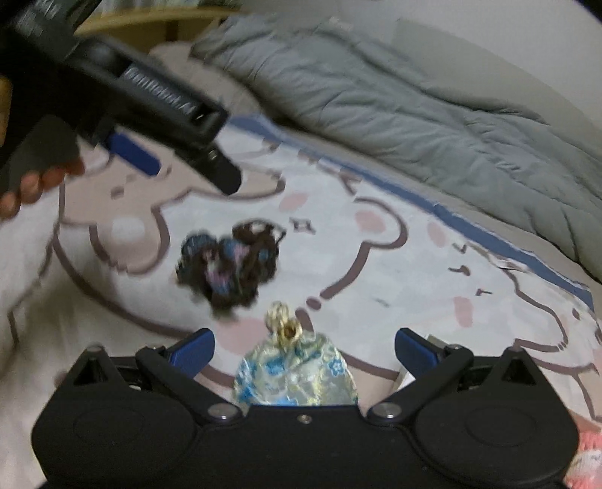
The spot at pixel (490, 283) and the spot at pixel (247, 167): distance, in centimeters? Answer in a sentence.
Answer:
Between the spot at pixel (490, 283) and the spot at pixel (247, 167), the distance is 40.3 centimeters.
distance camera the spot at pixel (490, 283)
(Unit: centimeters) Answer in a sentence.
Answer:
The spot at pixel (490, 283) lies at roughly 32.4 centimeters from the camera.
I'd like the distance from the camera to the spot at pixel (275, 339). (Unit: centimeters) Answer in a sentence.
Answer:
The spot at pixel (275, 339) has a depth from the camera of 20.6 centimeters.
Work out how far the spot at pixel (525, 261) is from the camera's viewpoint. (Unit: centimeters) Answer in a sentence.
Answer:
The range from the camera to the spot at pixel (525, 261) is 37.8 centimeters.
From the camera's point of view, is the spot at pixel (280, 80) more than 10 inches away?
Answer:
Yes.
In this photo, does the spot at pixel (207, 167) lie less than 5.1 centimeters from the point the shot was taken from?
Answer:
No.
